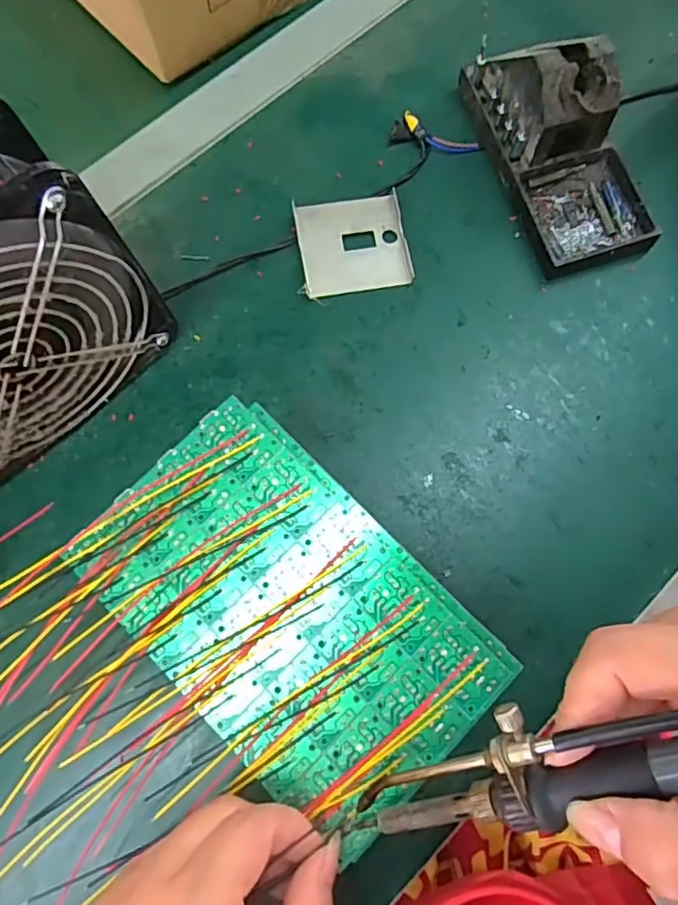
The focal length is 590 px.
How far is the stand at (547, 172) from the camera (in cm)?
36.8
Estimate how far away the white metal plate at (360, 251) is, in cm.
37.7
